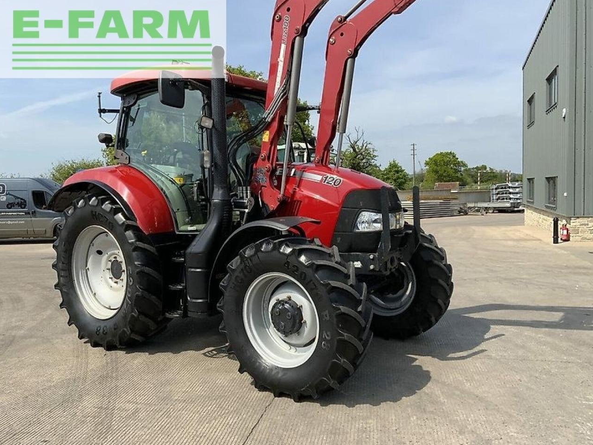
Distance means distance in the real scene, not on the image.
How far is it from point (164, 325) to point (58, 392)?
3.65 feet

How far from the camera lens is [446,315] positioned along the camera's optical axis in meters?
6.15

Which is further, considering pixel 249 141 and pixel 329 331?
pixel 249 141

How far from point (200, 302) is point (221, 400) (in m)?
0.89

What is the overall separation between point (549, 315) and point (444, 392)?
3.19 meters

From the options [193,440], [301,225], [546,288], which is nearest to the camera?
[193,440]

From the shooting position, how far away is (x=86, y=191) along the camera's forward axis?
536cm

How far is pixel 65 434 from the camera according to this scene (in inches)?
125

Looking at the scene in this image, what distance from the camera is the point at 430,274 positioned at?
16.1ft

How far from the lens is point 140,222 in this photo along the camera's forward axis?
4.57m

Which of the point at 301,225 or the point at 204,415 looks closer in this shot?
the point at 204,415

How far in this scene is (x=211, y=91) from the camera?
450 cm

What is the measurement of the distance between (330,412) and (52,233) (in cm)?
1529

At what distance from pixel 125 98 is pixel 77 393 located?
293 cm

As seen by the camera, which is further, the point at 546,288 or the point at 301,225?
the point at 546,288

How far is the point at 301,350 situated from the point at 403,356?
1221mm

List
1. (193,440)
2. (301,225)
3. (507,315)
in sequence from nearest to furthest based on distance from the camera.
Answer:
(193,440) < (301,225) < (507,315)

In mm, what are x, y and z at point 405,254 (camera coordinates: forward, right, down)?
(4532, 959, 280)

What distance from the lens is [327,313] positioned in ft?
11.2

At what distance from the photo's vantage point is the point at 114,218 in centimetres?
457

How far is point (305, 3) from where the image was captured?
4184 millimetres

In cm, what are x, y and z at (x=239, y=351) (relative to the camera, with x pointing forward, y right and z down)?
(388, -43, 97)

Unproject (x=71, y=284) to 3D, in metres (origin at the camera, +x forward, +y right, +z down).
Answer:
(5.14, -2.26, 0.63)
